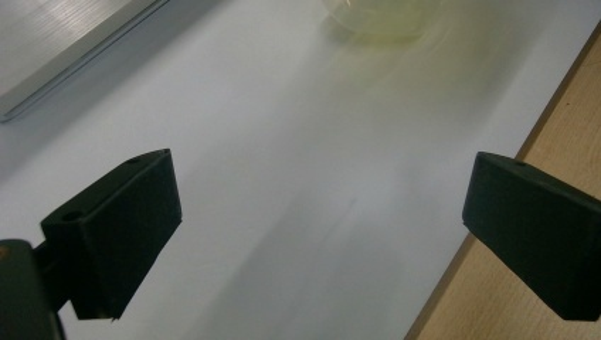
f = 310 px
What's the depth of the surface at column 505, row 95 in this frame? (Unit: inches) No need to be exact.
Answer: 6
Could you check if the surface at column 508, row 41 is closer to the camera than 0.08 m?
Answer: no
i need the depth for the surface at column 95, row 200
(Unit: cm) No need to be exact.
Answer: 7
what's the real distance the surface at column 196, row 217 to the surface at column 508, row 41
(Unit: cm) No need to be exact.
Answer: 19
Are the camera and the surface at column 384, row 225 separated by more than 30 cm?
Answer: no
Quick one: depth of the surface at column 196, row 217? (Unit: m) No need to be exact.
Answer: 0.14
